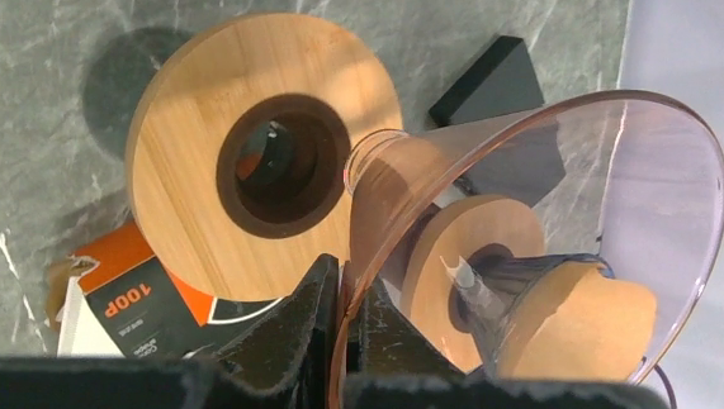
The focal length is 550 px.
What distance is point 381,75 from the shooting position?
23.4cm

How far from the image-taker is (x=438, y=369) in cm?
7.6

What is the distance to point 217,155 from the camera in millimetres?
203

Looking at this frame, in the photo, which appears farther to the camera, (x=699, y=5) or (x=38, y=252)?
(x=699, y=5)

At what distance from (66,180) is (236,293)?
149mm

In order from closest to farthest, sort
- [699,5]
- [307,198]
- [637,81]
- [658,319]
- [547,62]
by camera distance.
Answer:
[658,319]
[307,198]
[547,62]
[699,5]
[637,81]

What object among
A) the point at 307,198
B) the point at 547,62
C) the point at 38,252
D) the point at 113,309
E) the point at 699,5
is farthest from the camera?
the point at 699,5

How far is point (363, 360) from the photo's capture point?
80 mm

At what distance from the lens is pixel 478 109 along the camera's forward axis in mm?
453

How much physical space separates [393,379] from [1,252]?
0.335m

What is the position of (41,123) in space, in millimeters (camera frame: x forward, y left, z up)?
(292, 170, 43)

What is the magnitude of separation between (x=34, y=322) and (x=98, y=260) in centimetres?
7.0

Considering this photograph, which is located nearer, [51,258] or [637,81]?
[51,258]

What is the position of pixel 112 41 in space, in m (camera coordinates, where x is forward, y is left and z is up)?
(0.298, 0.136, 0.089)

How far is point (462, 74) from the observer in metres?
0.461

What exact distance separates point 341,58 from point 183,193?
0.081 m

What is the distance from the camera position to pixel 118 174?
32.4 cm

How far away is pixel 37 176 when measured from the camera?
0.984ft

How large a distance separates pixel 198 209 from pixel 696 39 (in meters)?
0.585

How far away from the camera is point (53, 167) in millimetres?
303

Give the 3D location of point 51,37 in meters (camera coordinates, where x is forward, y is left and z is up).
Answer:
(0.282, 0.159, 0.086)

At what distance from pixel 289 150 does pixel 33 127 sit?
0.500 ft

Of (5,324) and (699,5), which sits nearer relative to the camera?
(5,324)
